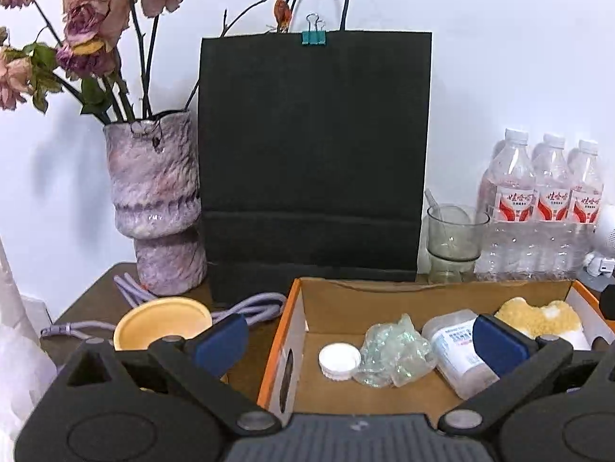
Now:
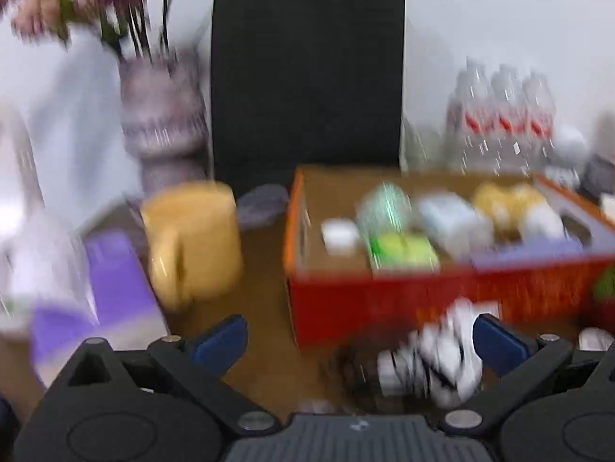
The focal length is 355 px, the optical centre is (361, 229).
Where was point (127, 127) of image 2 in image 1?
[114, 201]
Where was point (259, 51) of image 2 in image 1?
[251, 126]
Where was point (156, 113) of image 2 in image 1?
[142, 190]
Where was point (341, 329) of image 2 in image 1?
out of view
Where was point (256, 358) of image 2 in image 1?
out of view
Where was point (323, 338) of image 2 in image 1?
out of view
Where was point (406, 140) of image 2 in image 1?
[428, 225]
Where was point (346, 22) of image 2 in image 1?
[357, 91]
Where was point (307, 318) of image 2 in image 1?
out of view
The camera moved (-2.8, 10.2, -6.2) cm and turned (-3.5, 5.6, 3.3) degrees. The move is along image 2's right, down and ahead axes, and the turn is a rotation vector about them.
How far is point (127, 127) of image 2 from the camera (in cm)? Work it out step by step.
In image 1: (114, 201)
Lens distortion: too large to triangulate
Estimated depth: about 39.9 cm
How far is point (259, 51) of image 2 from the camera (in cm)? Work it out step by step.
In image 1: (251, 126)
Lens distortion: too large to triangulate
Estimated depth: about 39.6 cm
